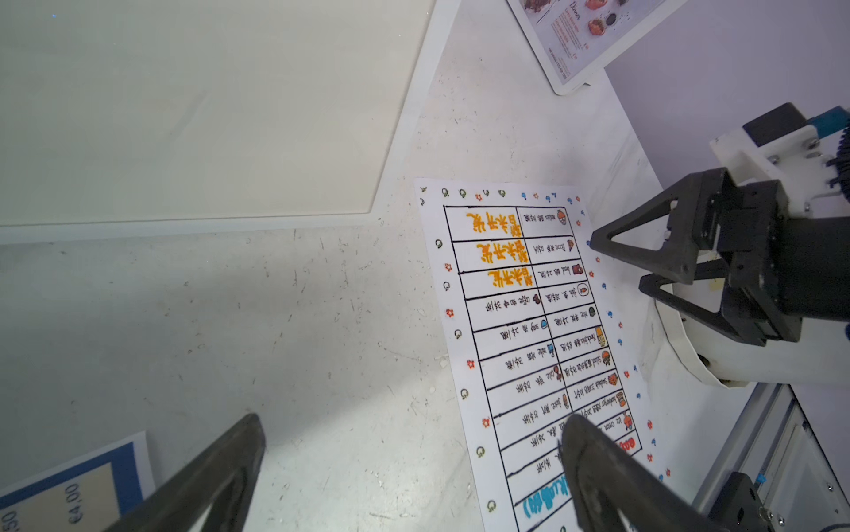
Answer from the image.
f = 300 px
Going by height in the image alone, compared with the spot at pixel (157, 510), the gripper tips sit higher.
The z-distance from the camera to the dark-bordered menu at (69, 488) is 4.7 inches.
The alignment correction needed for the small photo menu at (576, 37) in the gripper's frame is 7.1 inches right and 5.9 inches up.
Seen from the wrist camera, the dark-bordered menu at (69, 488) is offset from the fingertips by 5.6 inches left.
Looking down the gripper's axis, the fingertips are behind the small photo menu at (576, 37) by 13.7 inches.
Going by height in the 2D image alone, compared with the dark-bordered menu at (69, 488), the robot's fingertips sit higher.
